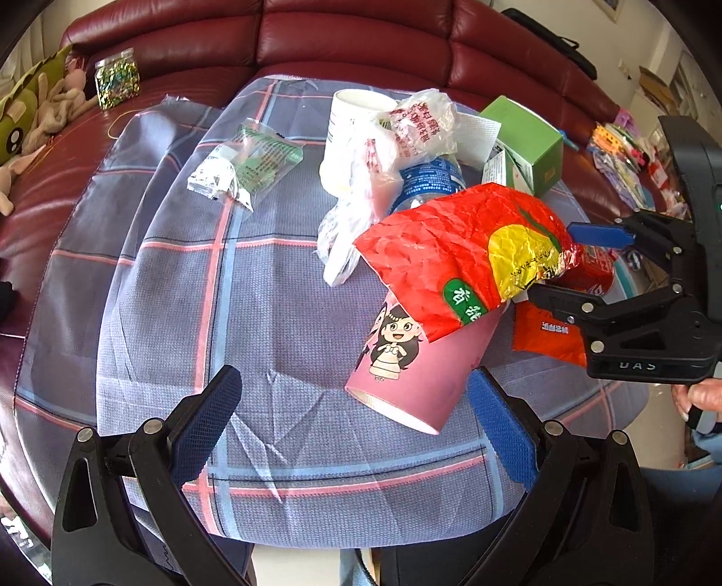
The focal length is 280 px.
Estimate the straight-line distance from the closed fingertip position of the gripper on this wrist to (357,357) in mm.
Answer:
34

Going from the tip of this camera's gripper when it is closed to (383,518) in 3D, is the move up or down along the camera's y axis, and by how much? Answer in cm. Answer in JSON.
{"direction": "down", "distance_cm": 9.0}

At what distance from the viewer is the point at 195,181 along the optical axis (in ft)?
0.667

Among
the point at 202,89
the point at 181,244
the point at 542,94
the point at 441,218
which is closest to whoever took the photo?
the point at 441,218

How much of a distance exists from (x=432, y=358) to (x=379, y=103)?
183 mm

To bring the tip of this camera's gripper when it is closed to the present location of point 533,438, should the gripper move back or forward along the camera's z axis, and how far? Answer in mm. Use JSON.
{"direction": "back", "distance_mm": 71}

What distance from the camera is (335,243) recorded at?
173 millimetres

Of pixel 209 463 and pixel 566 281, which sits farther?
pixel 566 281

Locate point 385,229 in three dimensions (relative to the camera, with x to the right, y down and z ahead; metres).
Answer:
(0.017, -0.035, 0.147)

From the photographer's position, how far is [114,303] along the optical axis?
15.5 centimetres

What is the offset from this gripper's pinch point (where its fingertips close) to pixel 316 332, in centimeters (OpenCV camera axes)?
(-2.2, -1.1, 3.7)

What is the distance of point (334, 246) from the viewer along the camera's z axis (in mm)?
174

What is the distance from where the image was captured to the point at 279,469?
0.405 feet

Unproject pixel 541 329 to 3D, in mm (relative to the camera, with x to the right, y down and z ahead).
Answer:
(149, 28, 182)

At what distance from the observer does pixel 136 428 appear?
0.113 m

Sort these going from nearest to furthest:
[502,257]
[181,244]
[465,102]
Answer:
[502,257] < [181,244] < [465,102]

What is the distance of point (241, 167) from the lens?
0.650 ft

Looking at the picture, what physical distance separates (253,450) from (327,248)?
0.425 ft

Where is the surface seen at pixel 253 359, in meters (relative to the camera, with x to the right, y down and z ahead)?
(-0.058, 0.038, 0.151)

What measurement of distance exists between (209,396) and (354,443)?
90mm

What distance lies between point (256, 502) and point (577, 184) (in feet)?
3.481

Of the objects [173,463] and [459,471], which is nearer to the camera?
[173,463]

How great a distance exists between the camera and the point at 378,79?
0.641 metres

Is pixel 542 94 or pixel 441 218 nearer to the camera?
pixel 441 218

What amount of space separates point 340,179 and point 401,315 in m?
0.138

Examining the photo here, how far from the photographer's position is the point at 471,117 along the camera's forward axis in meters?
0.187

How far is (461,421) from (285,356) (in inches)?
4.62
